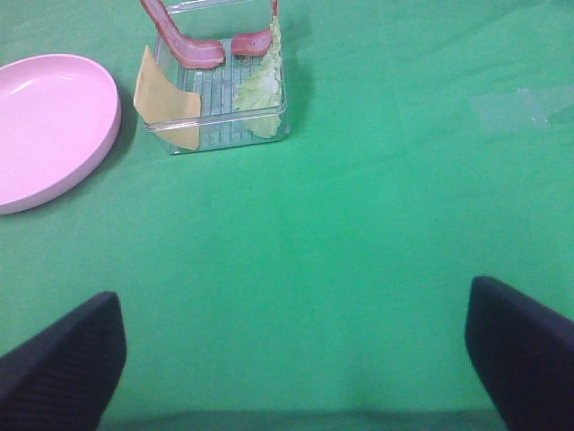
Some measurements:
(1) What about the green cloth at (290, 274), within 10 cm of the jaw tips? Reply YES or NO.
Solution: NO
